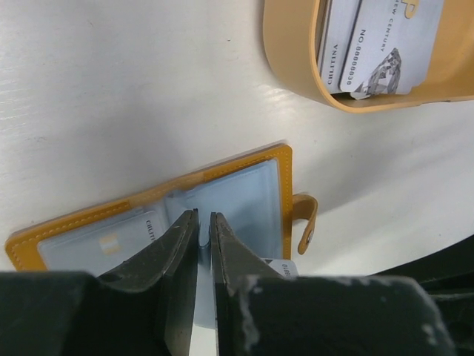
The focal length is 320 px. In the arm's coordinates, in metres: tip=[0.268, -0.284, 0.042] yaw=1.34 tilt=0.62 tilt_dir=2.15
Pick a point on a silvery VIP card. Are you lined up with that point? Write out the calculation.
Silvery VIP card: pixel (335, 42)
Going straight down, the gripper lands at: (186, 193)
Offset right in the picture: about 0.067 m
Offset up in the picture: about 0.073 m
Picture right, in the arm's axes = (cos(yaw), sin(yaw)) = (cos(1.34), sin(1.34)) = (0.229, 0.973)
Picture up, in the arm's axes = (-sin(yaw), cos(yaw)) = (-0.973, 0.229)
Move = offset right * picture right + offset up * picture up = 0.067 * (0.229, 0.973) + 0.073 * (-0.973, 0.229) = (-0.056, 0.082) m
Target = tip + move = (0.268, -0.284) + (-0.056, 0.082) = (0.212, -0.202) m
Length of the move = sqrt((-0.056)^2 + 0.082^2) = 0.099 m
Lined up (within 0.02 m)? 0.099 >= 0.02, so no
